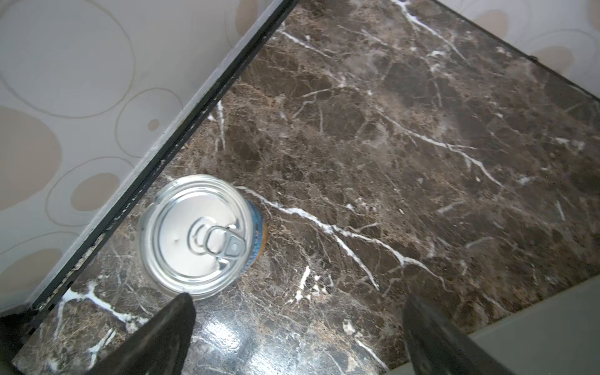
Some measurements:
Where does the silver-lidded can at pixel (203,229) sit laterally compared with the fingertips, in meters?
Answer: 0.070 m left
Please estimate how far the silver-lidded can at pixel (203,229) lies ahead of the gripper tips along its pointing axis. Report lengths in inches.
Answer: 2.8 in
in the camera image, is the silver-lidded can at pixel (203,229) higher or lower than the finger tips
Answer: higher
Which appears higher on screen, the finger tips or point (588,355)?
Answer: the finger tips
